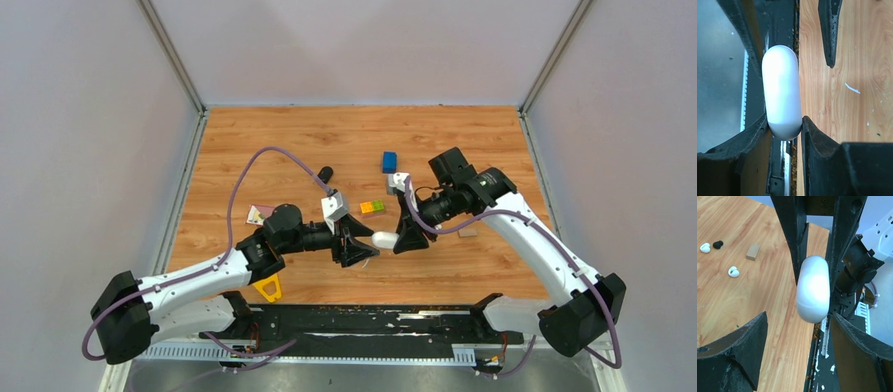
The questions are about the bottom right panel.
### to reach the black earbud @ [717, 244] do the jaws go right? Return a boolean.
false

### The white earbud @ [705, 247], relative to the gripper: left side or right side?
left

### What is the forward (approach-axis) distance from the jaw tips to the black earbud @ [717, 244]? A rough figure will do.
0.29 meters

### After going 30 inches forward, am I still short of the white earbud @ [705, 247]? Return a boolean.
false

